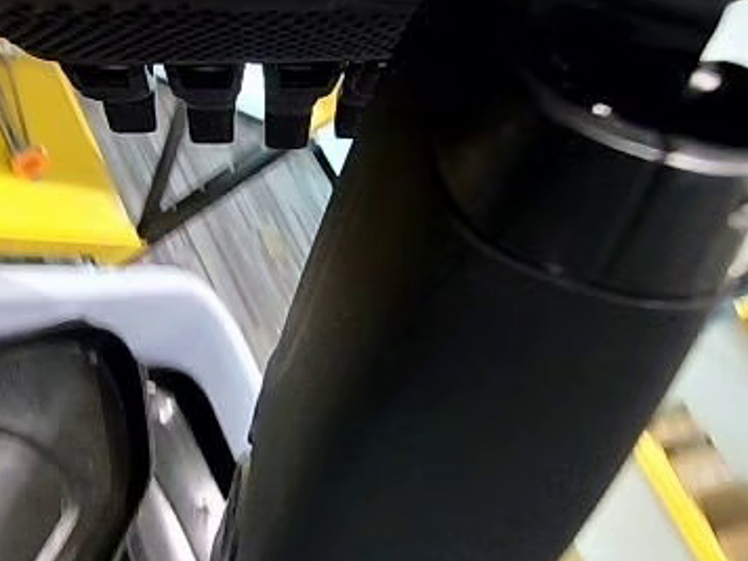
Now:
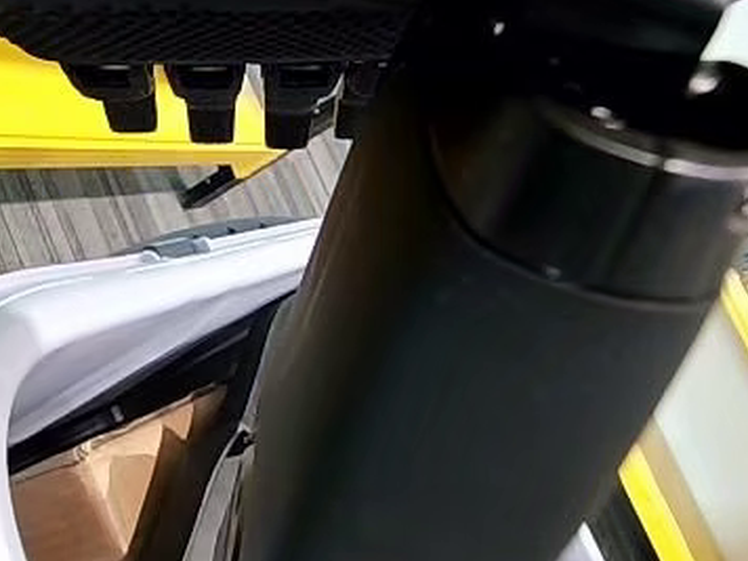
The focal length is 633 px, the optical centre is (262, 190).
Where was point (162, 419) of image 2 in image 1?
out of view
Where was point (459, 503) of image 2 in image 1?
on the gripper
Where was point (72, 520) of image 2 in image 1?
out of view
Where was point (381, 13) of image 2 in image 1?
on the gripper
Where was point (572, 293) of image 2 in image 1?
on the gripper
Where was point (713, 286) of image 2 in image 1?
on the gripper
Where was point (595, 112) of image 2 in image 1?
on the gripper
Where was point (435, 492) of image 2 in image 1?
on the gripper
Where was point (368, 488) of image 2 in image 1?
on the gripper
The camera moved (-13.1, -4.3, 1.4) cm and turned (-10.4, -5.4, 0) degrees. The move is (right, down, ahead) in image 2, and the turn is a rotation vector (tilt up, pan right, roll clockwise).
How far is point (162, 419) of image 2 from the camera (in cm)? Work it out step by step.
In image 1: out of view, so can't triangulate
Depth by eye ≈ 30.1 cm
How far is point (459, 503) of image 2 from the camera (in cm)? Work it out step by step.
In image 1: it moves with the camera, so can't triangulate
Depth by eye ≈ 7.2 cm
